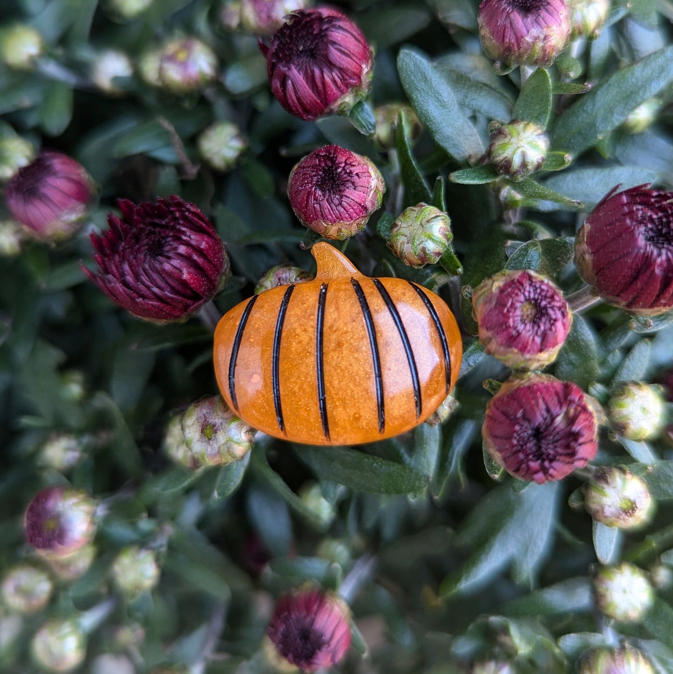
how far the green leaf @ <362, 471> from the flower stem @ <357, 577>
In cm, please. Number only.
3.6
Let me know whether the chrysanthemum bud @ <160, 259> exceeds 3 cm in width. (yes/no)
no
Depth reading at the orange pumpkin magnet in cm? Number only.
10.2
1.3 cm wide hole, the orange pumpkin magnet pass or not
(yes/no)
no
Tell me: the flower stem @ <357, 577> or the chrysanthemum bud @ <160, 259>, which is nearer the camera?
chrysanthemum bud
